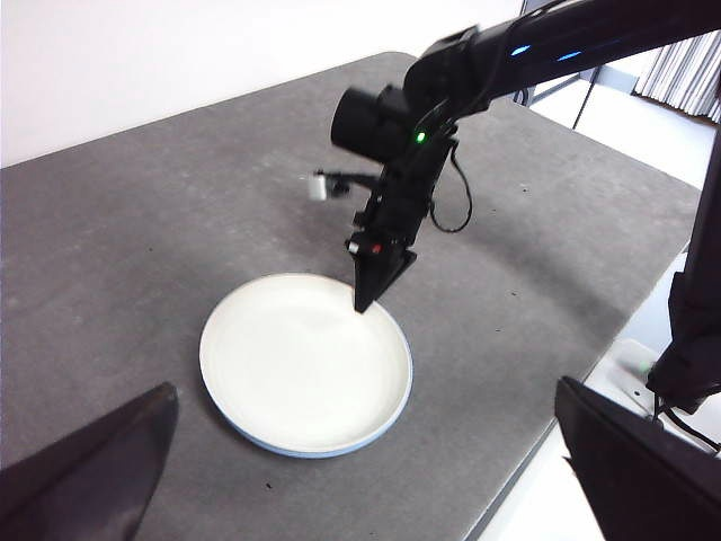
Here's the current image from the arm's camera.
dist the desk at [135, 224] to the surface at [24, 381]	0.255 m
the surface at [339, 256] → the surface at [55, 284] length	0.343 m
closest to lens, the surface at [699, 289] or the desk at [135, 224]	the surface at [699, 289]
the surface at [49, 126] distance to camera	0.769 m
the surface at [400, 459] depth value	0.497 m
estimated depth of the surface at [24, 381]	0.510 m
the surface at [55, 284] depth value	0.603 m
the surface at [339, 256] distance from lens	0.700 m
